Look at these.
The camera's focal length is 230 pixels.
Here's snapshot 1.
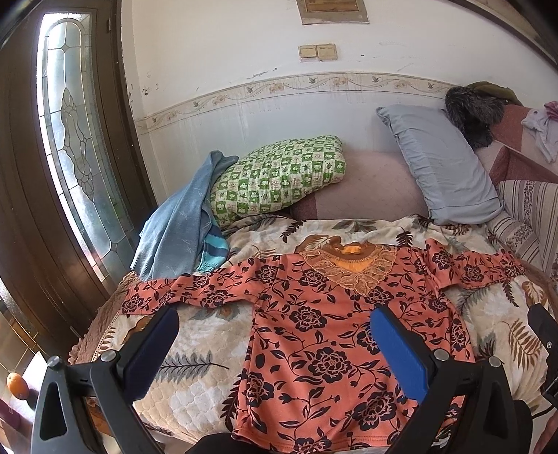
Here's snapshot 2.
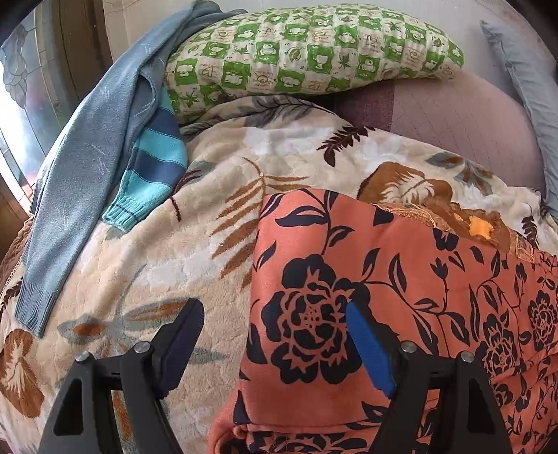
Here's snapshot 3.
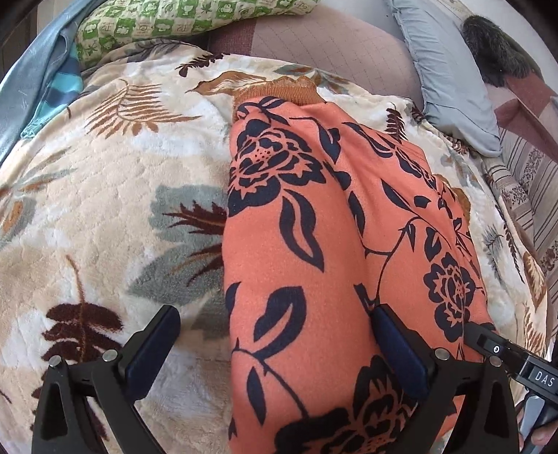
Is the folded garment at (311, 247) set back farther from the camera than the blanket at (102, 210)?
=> No
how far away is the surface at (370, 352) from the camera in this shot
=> ~7.4cm
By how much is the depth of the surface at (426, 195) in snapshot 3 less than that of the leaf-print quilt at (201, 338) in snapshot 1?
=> 25.2cm
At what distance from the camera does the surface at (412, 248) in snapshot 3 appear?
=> ~12.1cm
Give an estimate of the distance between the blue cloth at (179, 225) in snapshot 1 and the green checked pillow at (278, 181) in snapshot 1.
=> ~36.6cm
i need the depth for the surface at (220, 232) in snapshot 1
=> ~74.4cm
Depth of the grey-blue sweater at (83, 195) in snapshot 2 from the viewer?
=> ~21.8cm
